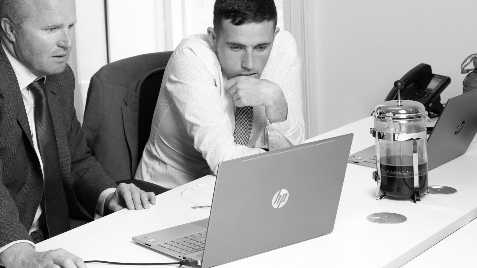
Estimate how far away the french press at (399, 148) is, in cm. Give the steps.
Edge pixels: (400, 79), (398, 197)
Physical size ≈ 26.7 cm
Apparent size = √((400 − 398)² + (197 − 79)²) = 118 px
Focal length ≈ 1470 px
Distance from the camera = focal length × physical size ÷ apparent size = 1470 × 26.7 ÷ 118 = 332.6 cm
